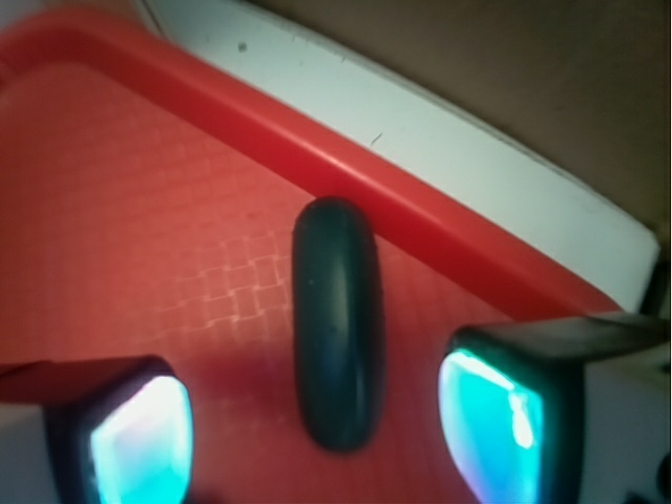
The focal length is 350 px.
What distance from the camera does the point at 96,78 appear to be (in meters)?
0.153

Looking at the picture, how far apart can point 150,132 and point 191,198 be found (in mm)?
37

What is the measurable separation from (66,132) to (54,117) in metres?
0.012

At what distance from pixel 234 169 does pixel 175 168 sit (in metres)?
0.025

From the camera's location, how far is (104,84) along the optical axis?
15.3 centimetres

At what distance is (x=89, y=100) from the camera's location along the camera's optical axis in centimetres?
15.1

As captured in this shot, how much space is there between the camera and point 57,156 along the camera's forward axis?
0.145 meters

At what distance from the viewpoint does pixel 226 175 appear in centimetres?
14.4

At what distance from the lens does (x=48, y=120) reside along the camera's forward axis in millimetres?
148

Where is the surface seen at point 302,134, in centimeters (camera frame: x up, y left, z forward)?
(4.5, 0.6, 12.8)

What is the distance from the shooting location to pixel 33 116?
0.149 meters

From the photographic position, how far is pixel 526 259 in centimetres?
11.5

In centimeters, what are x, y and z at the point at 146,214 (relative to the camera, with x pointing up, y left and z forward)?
(1.7, 7.1, 14.0)

